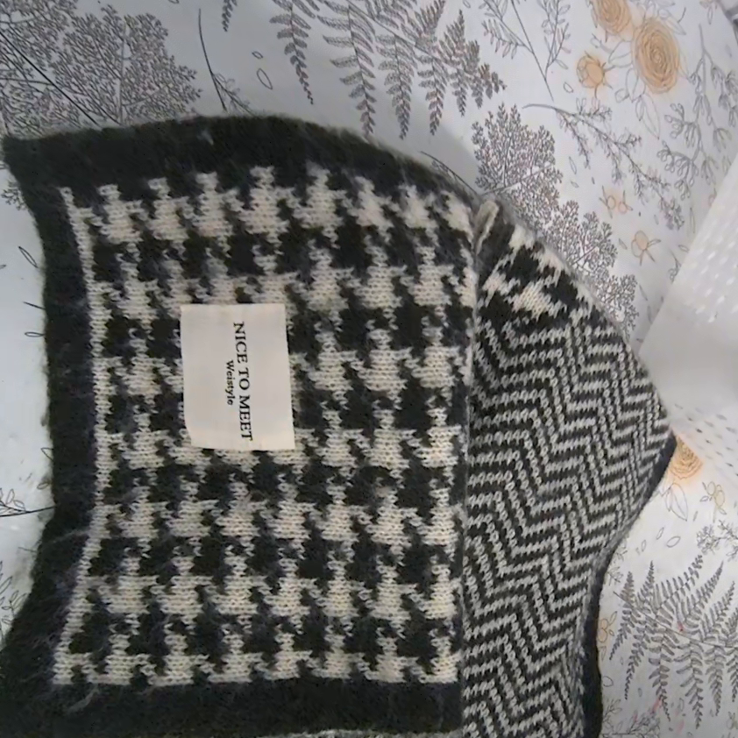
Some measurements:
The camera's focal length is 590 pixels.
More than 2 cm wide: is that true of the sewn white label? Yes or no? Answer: yes
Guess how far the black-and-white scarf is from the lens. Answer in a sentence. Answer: The distance between the lens and the black-and-white scarf is 21.4 cm.
